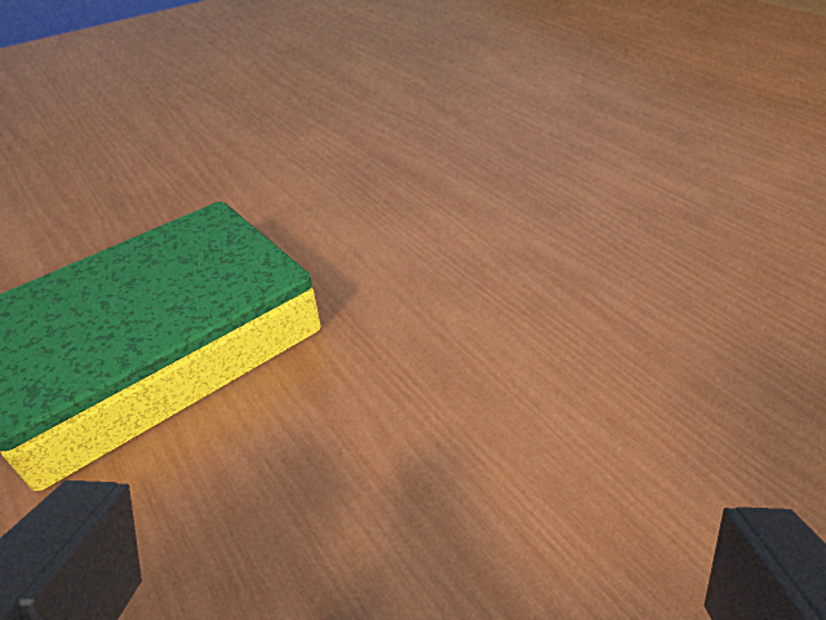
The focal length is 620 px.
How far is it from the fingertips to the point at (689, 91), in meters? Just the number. 0.362
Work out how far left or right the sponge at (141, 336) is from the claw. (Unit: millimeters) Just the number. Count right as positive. -90
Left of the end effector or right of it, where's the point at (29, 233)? left
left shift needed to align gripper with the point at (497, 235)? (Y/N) N
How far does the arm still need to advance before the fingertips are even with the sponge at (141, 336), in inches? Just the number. 4.2
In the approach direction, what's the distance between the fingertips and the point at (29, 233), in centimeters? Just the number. 20.5
